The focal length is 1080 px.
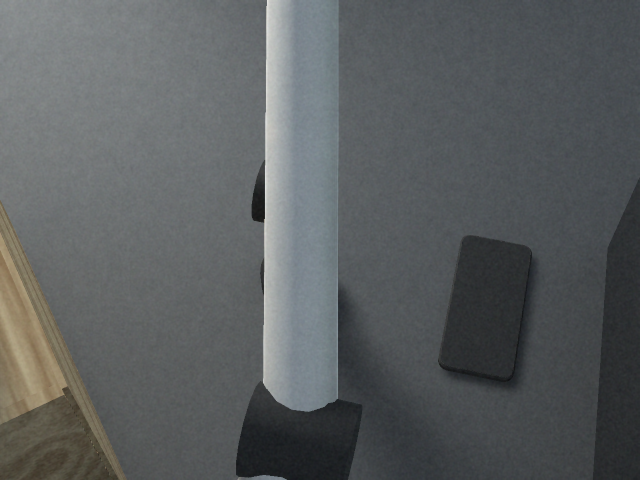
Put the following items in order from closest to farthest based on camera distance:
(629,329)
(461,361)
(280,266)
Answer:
1. (280,266)
2. (629,329)
3. (461,361)

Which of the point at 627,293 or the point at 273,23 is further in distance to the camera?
the point at 627,293

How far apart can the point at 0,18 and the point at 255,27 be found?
0.950 feet

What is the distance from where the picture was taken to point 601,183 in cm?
110.0

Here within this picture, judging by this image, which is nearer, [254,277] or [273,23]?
[273,23]

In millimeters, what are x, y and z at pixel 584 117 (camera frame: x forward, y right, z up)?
(1142, 281, 130)

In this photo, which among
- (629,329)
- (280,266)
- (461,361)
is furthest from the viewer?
(461,361)

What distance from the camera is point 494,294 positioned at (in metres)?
1.028

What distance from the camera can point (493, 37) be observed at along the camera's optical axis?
1.198 meters

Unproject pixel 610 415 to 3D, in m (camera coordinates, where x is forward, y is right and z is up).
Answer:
(0.911, 0.246, -0.149)

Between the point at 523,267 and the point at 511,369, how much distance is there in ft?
0.357

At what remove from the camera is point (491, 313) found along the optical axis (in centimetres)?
101.7

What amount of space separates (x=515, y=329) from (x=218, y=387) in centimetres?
28.2

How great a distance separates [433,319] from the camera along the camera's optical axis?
1.024m

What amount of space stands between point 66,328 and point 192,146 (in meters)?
0.236

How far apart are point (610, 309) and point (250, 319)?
336 millimetres

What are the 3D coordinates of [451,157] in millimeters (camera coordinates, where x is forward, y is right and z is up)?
(1117, 137, 86)

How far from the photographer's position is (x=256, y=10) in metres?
1.220

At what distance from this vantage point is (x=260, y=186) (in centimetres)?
88.1

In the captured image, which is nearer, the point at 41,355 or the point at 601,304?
the point at 41,355

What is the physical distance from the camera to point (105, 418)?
3.203 ft

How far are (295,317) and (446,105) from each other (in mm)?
627

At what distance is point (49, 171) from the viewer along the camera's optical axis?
1.112 metres
